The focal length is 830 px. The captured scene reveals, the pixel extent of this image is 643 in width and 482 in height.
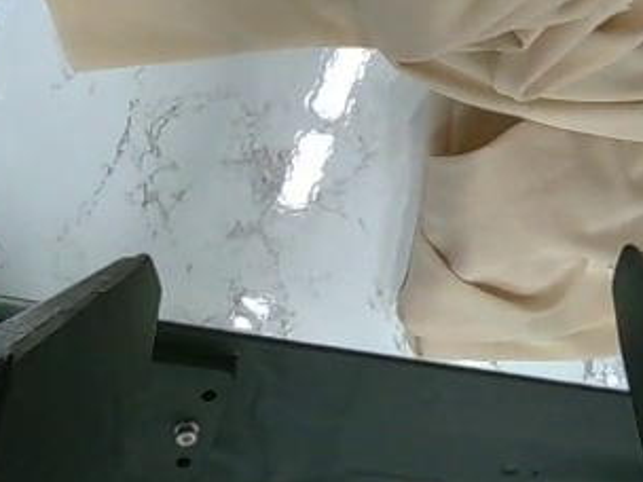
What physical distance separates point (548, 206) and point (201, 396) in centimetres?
16.5

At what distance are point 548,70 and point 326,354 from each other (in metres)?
0.17

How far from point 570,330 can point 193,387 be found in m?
0.17

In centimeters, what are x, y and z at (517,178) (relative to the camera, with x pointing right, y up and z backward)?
(7.1, 2.3, -29.6)

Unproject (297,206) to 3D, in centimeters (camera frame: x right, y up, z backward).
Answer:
(-0.9, 1.4, -32.8)

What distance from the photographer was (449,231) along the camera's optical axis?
314 millimetres

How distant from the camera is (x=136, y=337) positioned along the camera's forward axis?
0.14 metres

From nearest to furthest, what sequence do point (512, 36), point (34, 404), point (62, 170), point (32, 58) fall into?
point (34, 404) → point (512, 36) → point (32, 58) → point (62, 170)

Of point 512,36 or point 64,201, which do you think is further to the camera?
point 64,201

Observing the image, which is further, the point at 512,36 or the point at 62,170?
the point at 62,170

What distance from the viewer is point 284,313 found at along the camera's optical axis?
0.36 m

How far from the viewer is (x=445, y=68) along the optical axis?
10.84 inches

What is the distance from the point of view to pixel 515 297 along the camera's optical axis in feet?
1.10

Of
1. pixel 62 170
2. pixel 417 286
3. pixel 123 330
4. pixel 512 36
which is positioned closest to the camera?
pixel 123 330

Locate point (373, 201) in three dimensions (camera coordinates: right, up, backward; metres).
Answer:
(0.021, 0.016, -0.332)

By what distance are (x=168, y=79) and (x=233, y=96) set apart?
2.4 centimetres

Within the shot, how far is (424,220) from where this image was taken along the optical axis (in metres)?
0.33

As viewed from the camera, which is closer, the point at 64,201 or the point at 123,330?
the point at 123,330

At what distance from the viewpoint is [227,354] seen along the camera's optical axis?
36.1 cm

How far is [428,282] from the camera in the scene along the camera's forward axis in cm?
33.4

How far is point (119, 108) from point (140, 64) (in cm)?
1.8

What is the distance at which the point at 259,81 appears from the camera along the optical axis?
295 millimetres

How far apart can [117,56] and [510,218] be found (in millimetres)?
151
